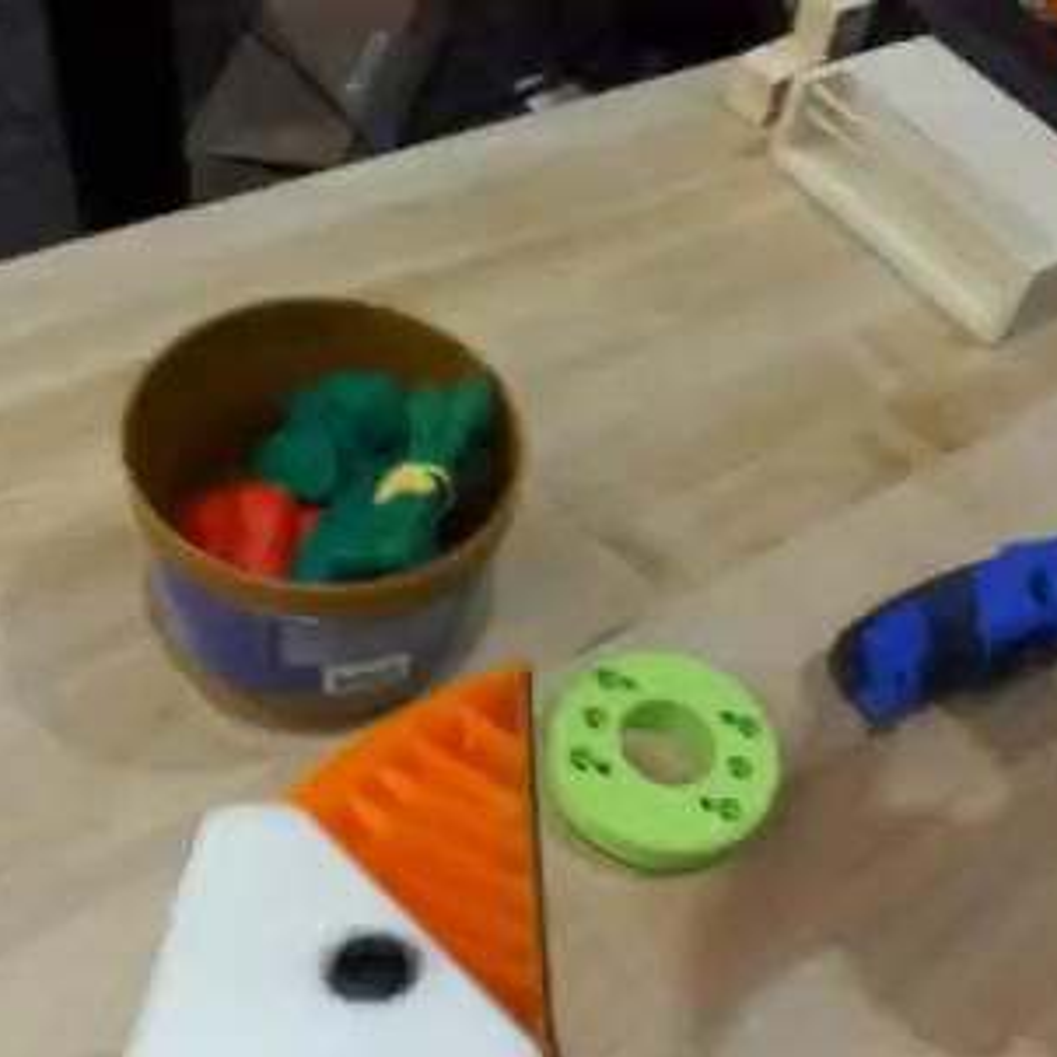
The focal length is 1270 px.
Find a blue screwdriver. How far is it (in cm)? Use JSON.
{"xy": [1013, 610], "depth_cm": 52.1}
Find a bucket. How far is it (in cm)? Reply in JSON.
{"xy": [306, 652], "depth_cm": 42.9}
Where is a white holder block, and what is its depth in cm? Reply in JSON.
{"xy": [988, 211], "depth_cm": 66.8}
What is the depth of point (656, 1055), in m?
0.431
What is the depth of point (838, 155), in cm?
73.4
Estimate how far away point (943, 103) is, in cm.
71.0
